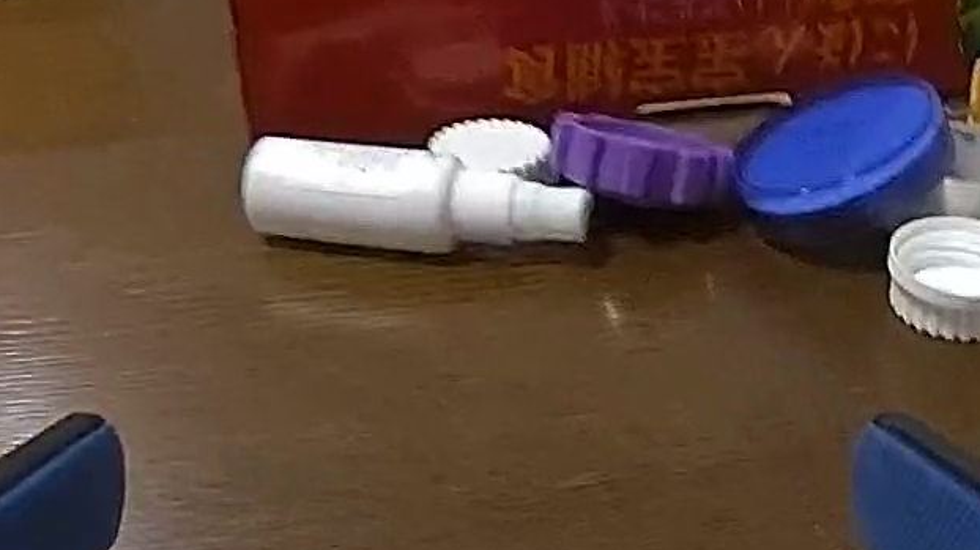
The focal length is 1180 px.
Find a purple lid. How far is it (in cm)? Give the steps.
Position in the image: (642, 156)
Edges: (550, 151), (732, 179)
Apparent size = sqrt((732 - 550)**2 + (179 - 151)**2) = 184 px
Physical size ~ 5.3 cm
Distance from the camera = focal length * physical size / apparent size = 1180 * 5.3 / 184 = 34.0 cm
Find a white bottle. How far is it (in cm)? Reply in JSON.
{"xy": [397, 196], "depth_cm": 32.4}
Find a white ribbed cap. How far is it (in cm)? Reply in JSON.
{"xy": [965, 278], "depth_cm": 28.8}
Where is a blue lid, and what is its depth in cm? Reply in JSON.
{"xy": [842, 164], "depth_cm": 32.4}
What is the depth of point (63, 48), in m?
0.511
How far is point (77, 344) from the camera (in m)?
0.297
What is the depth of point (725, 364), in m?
0.283
